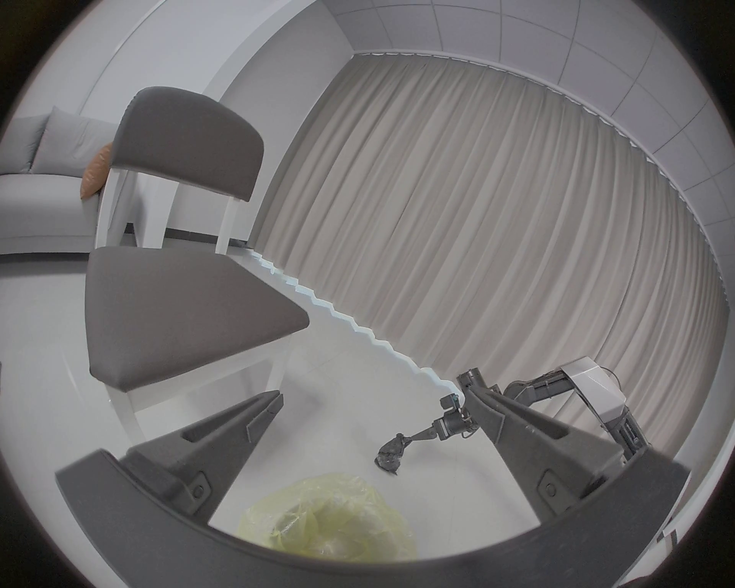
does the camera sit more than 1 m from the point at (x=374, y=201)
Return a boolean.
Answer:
True
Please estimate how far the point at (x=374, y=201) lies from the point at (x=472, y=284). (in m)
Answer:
I'd say 1.004 m.
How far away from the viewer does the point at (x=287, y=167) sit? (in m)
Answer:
It's roughly 1.847 m from the lens.
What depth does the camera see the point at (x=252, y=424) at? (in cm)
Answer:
Approximately 6.6 cm.
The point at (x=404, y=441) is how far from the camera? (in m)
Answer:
About 0.527 m from the camera.
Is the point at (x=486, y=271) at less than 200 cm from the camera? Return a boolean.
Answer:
True
